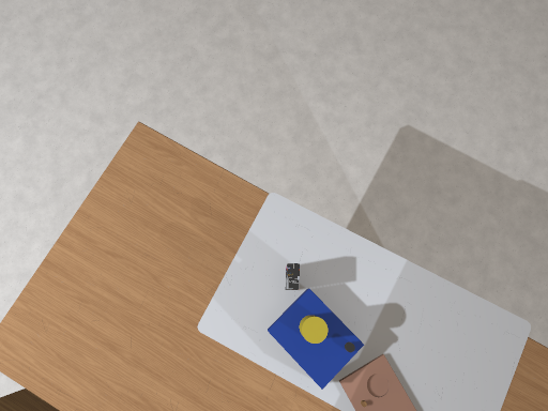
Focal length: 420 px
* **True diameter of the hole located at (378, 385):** 0.04 m
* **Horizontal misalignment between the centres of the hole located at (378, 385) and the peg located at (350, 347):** 0.10 m
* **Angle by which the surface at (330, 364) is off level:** 0 deg
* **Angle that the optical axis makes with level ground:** 78 deg
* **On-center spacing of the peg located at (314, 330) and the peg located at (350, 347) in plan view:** 0.08 m
